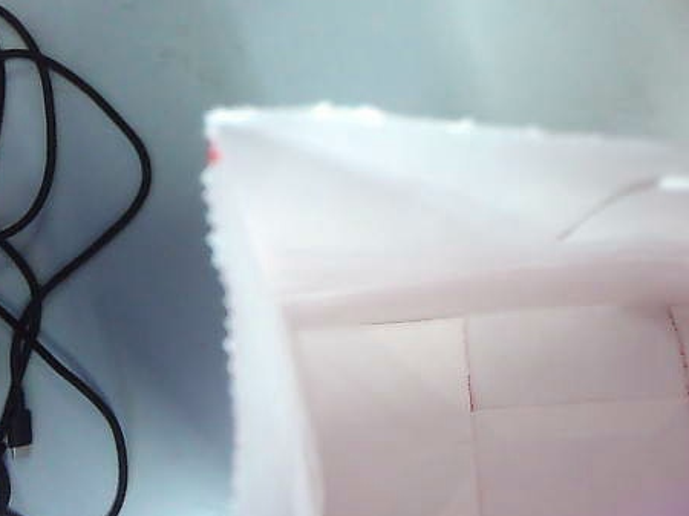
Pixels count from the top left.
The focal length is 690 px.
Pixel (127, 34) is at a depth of 13.8 inches.
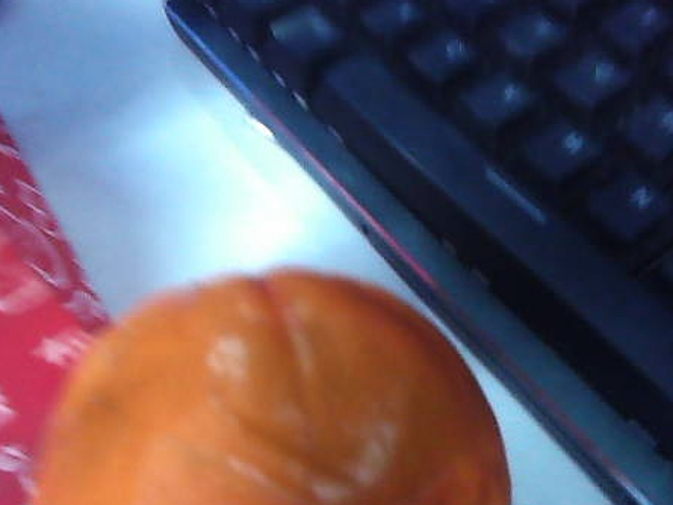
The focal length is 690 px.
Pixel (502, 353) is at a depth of 6.1 inches.
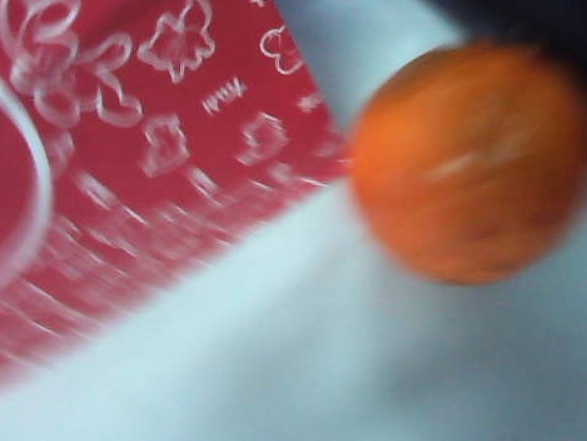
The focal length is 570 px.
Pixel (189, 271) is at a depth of 9.7 inches.
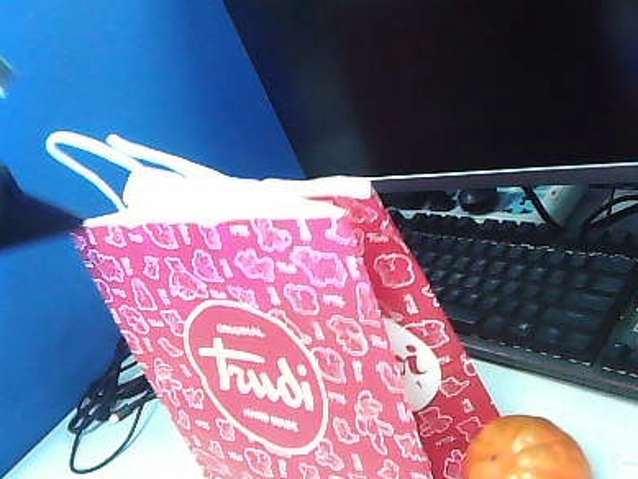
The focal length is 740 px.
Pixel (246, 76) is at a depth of 37.3 inches.
